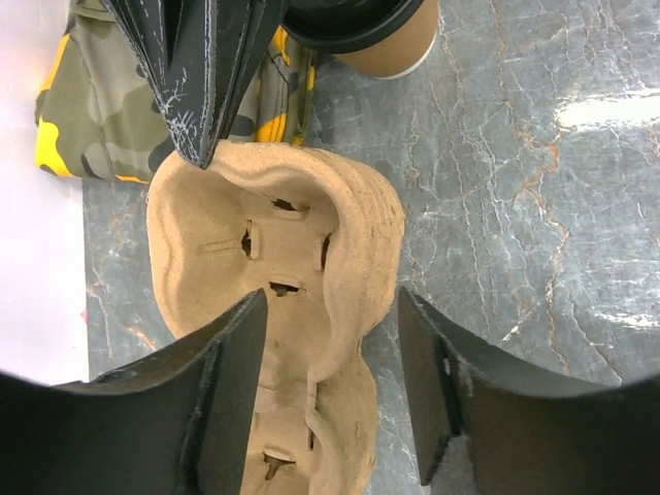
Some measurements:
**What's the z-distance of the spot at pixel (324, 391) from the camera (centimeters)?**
about 20 centimeters

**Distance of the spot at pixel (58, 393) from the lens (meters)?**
about 0.04 meters

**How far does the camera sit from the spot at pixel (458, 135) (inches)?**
about 10 inches

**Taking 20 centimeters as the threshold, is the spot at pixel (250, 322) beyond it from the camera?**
no

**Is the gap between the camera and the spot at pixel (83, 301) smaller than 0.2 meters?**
no

